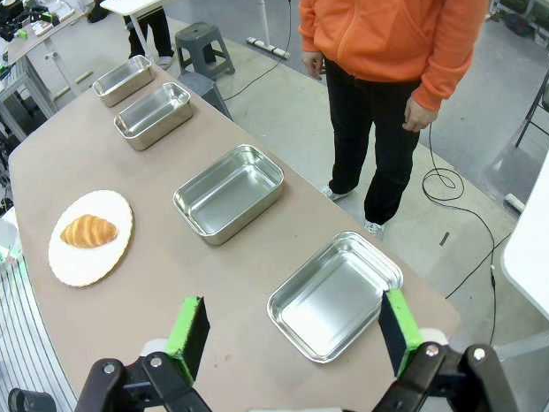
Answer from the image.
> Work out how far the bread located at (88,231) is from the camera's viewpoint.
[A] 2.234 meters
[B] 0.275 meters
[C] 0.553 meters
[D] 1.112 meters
C
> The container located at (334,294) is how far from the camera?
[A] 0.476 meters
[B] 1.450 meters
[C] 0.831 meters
A
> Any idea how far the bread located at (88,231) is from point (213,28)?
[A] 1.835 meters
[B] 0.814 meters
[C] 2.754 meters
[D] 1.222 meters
A
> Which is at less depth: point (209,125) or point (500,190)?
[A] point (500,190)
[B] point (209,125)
B
